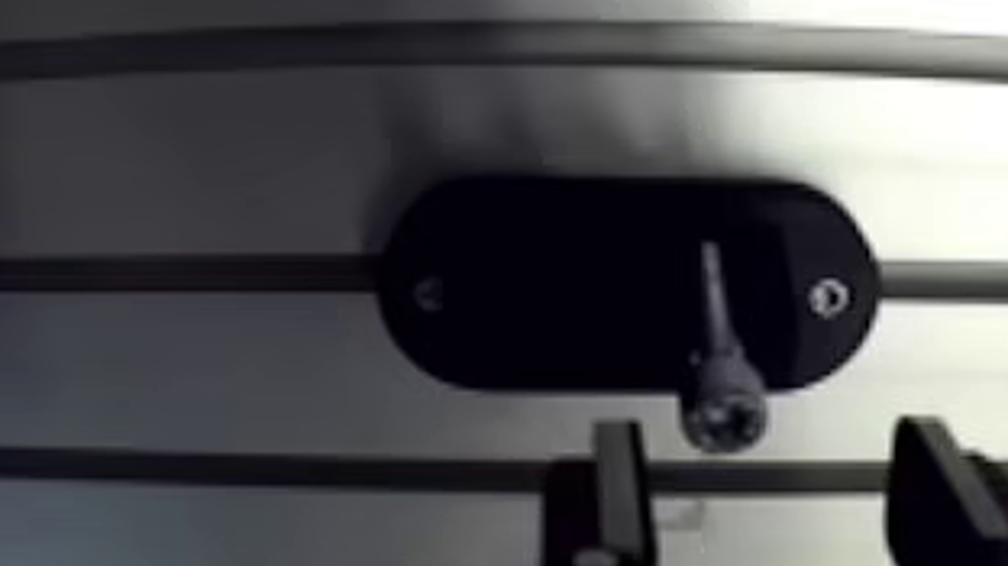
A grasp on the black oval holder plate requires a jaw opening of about 44 millimeters.
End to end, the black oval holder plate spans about 104 millimeters.
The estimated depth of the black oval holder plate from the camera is 251 millimeters.
